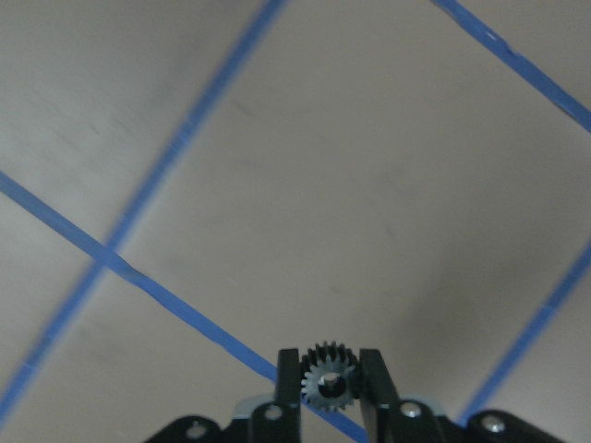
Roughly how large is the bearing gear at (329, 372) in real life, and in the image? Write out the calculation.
Real size ~ 2.1 cm
Opposite edges: (329, 345), (329, 411)
Apparent size = 411 - 345 = 66 px
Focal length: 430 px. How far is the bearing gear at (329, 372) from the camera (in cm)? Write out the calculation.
Distance = focal length * real size / apparent size = 430 * 2.1 / 66 = 13.7 cm
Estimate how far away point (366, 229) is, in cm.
26.2
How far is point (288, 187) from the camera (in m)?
0.26
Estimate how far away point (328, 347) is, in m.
0.15
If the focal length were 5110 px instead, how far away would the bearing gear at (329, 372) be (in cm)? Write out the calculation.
Distance = focal length * real size / apparent size = 5110 * 2.1 / 66 = 162.6 cm
